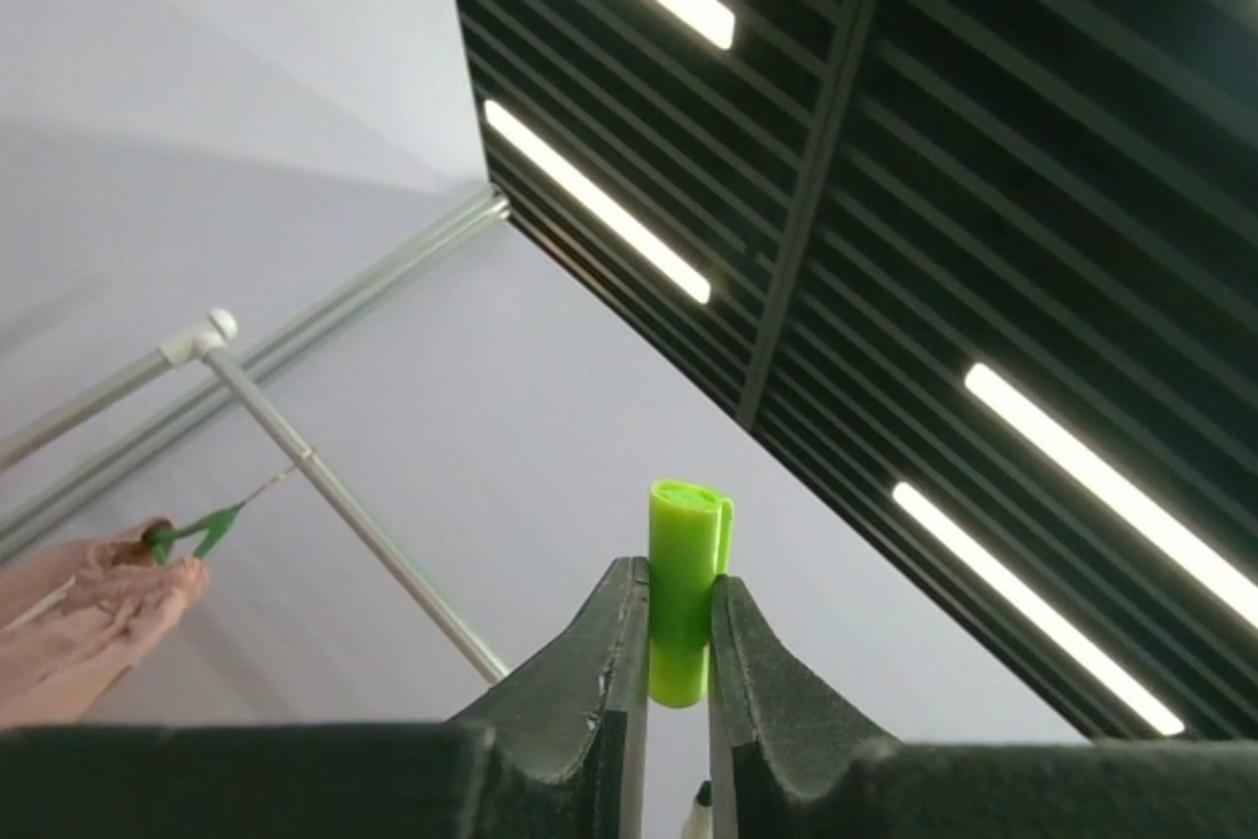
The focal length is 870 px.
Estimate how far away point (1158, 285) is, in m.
1.758
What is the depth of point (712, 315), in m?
3.066
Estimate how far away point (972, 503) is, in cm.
268.7
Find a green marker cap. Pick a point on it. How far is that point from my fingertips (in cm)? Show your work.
Where the fingertips would meet: at (680, 591), depth: about 14.9 cm
Green marker cap: at (690, 509), depth: about 13.4 cm
Forward = object depth - fingertip depth = 13.4 - 14.9 = -1.5 cm
Right of the fingertips: about 0.2 cm
Down from the fingertips: about -1.4 cm
Total distance = sqrt(forward^2 + right^2 + down^2) = sqrt((-1.5)^2 + 0.2^2 + (-1.4)^2) = 2.1 cm
